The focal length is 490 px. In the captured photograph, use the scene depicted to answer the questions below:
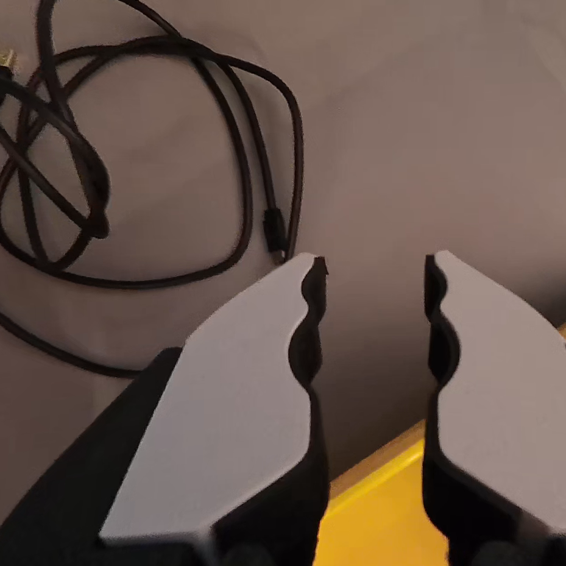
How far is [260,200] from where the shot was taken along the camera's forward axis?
0.29 meters

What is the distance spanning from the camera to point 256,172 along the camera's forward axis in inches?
11.65

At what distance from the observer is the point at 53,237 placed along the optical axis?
0.31 m

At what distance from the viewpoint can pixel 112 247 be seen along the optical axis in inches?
12.06

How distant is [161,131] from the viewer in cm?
31.0

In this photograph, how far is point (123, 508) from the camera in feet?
0.23

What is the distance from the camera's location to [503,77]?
275mm

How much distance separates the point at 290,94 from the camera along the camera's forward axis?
0.882 feet

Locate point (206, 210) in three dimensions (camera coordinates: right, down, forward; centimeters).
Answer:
(-4.0, -4.2, 29.9)

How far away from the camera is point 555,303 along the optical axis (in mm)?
254
